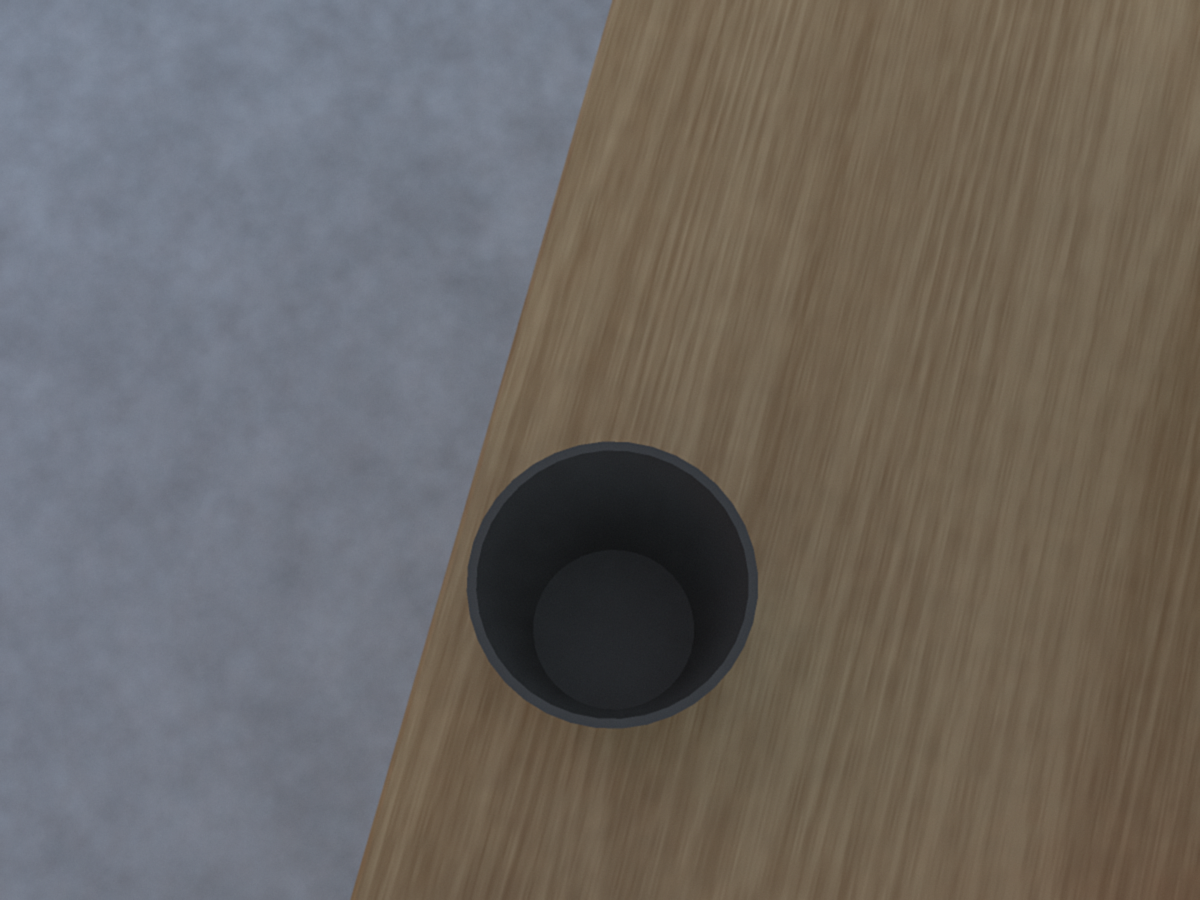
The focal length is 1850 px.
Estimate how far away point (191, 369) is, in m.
1.49
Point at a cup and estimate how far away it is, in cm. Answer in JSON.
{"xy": [612, 585], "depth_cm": 67.3}
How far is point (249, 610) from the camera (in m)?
1.44
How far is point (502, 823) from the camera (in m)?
0.66
